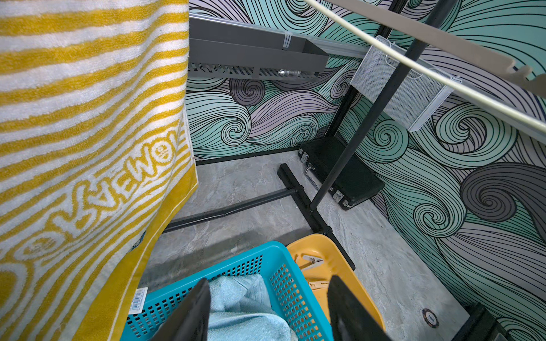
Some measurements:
Can you tell how far the blue towel located at (x=243, y=318) is from the camera in millimetres? Answer: 330
Gripper needs to face the blue towel located at (x=243, y=318). What's the shift across and up/down in millimetres? Use signs: + is right and up. Answer: [-45, -270]
